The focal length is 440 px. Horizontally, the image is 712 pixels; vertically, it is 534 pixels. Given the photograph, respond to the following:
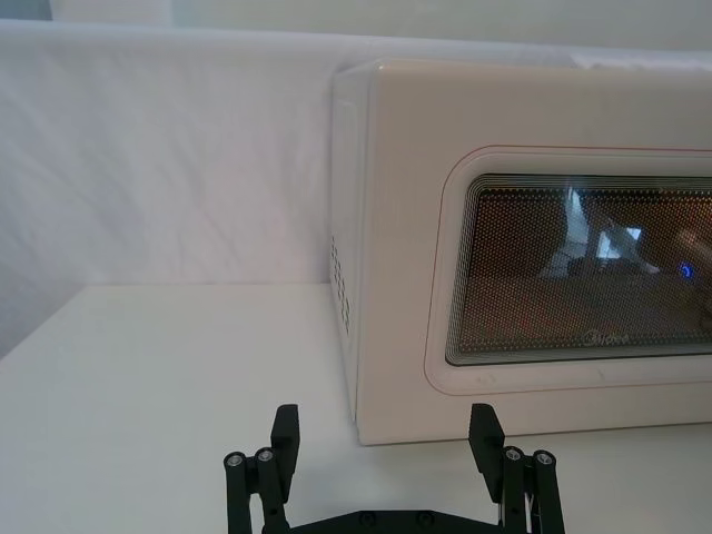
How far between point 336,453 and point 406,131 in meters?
0.233

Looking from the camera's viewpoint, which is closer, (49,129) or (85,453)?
(85,453)

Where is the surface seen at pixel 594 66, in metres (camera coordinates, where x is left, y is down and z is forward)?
(-0.267, -0.229, 0.498)

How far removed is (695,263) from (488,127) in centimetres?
17.7

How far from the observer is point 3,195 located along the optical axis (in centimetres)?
49.1

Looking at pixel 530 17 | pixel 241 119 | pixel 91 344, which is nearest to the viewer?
pixel 91 344

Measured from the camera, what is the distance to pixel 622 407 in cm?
31.2

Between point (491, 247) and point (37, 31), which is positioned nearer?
point (491, 247)

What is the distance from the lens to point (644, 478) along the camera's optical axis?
287 millimetres

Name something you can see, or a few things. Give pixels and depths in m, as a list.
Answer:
- door [557, 267]: 0.267 m

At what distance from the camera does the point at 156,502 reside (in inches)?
11.00

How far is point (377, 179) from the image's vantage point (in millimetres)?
223

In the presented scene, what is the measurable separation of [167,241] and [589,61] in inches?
21.29

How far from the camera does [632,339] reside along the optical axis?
0.297 metres

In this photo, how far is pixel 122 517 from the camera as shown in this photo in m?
0.269

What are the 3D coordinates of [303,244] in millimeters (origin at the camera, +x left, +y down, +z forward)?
(71, -29, 556)

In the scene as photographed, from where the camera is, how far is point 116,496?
281 millimetres

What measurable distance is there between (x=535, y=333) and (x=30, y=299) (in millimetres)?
581
